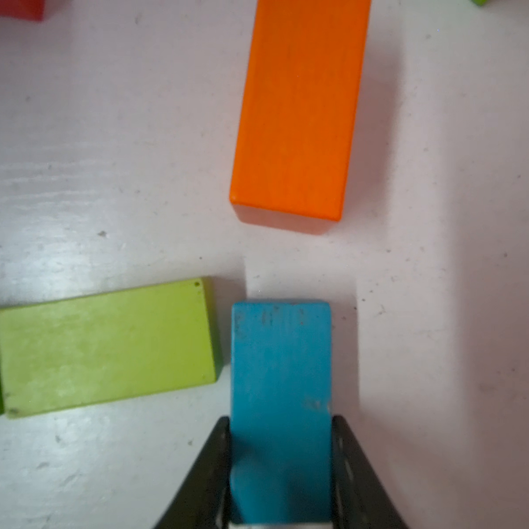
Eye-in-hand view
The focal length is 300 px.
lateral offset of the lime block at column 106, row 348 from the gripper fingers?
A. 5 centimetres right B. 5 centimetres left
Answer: B.
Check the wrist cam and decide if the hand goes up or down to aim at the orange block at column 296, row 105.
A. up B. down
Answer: A.
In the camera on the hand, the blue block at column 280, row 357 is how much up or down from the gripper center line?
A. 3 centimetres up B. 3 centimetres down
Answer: A.
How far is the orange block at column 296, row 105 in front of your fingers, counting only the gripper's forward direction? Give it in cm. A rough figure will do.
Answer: 2 centimetres
